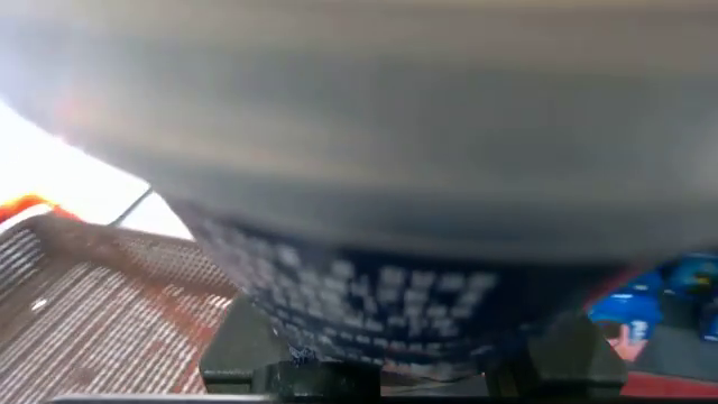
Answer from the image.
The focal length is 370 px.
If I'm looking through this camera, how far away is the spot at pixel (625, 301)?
55.2 cm
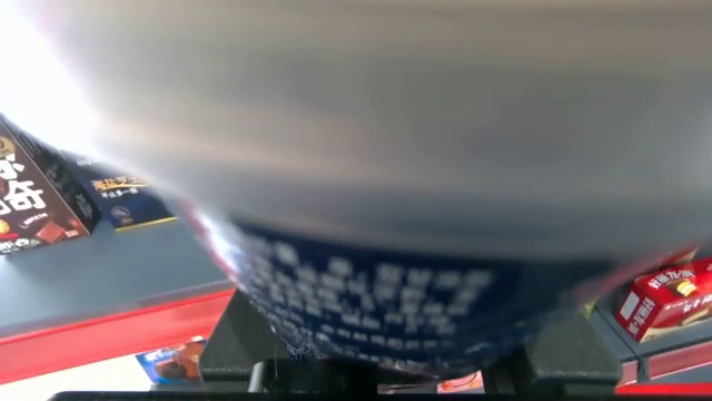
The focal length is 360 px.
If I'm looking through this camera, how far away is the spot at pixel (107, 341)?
30.7 cm
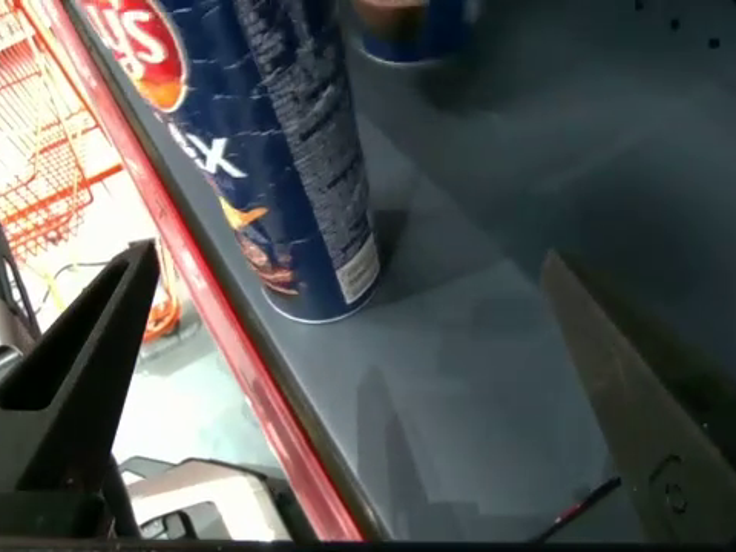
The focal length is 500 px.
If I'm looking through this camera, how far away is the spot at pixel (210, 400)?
113.1 cm
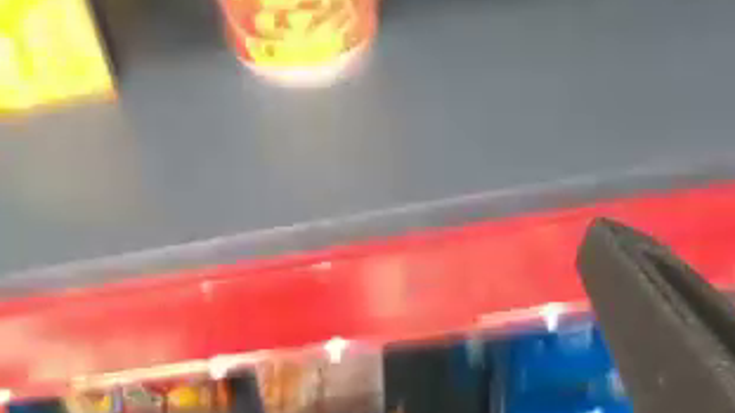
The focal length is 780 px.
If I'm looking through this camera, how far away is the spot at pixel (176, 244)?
27.2 cm
